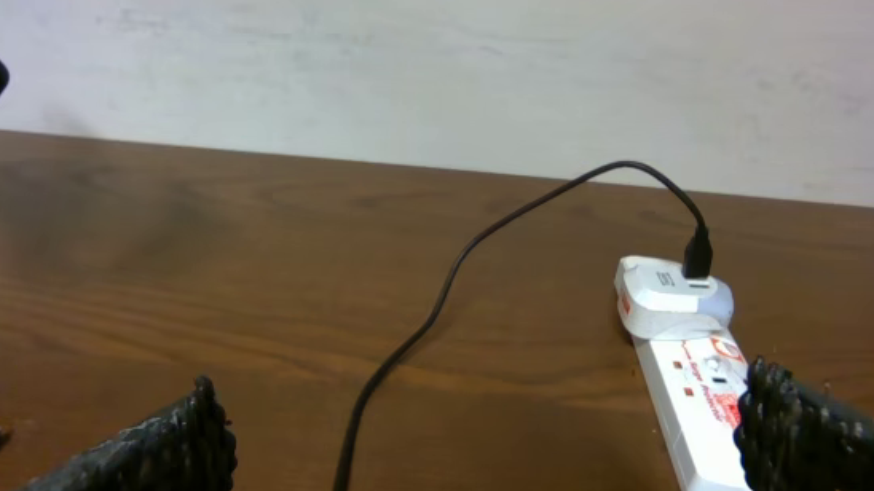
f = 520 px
* **the white adapter at [673, 308] lateral offset from jaws:** 126 mm to the right
* **end effector advance needed to reach the white adapter at [673, 308]:** 208 mm
